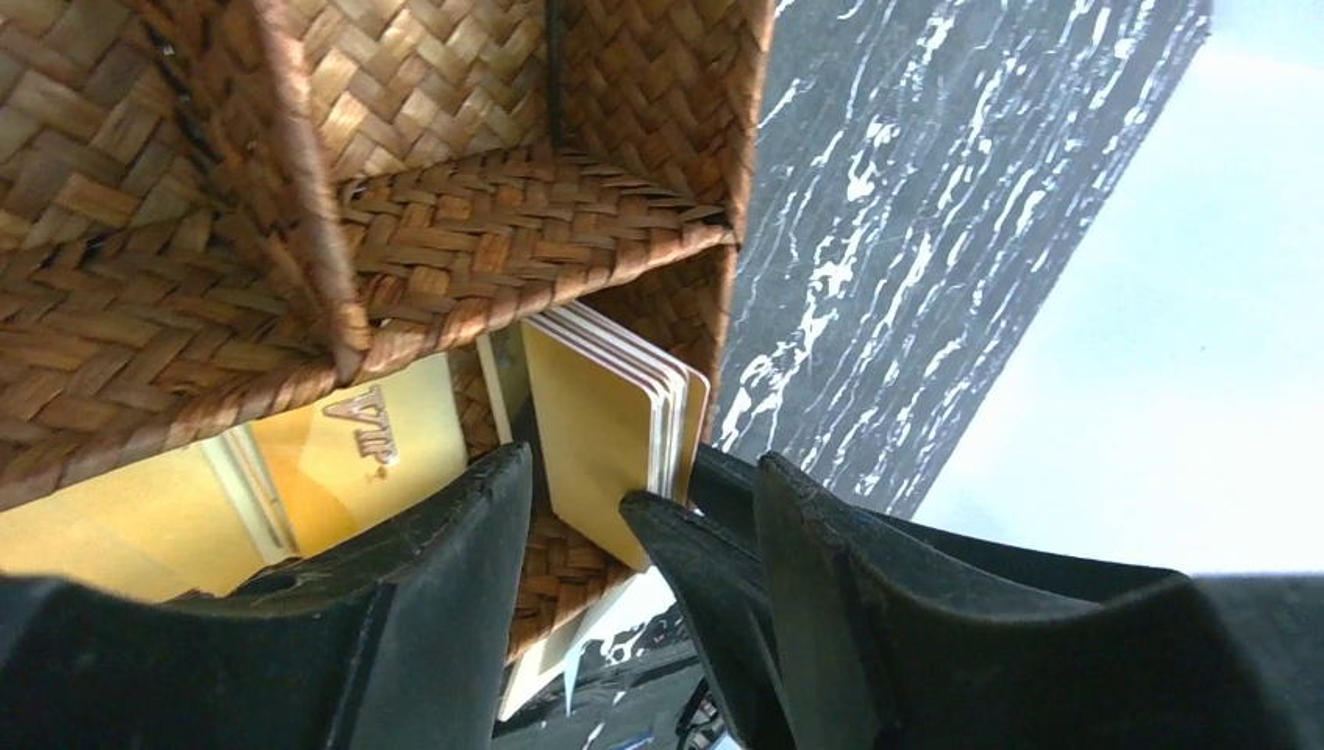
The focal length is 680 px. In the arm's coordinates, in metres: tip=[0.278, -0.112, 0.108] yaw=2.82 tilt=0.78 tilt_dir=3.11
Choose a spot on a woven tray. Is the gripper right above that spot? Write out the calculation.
Woven tray: pixel (319, 180)
Where the gripper would land: (578, 415)
Offset right in the image: about -0.040 m
Offset up in the image: about 0.069 m
Image right, in the arm's axes = (cos(yaw), sin(yaw)) = (cos(2.82), sin(2.82)) = (-0.949, 0.316)
Image up, in the arm's axes = (-sin(yaw), cos(yaw)) = (-0.316, -0.949)
Move = offset right * image right + offset up * image up = -0.040 * (-0.949, 0.316) + 0.069 * (-0.316, -0.949) = (0.016, -0.078) m
Target = tip + move = (0.278, -0.112) + (0.016, -0.078) = (0.294, -0.190) m
Length of the move = sqrt(0.016^2 + (-0.078)^2) = 0.080 m
Lined up (within 0.02 m)? 0.080 >= 0.02, so no
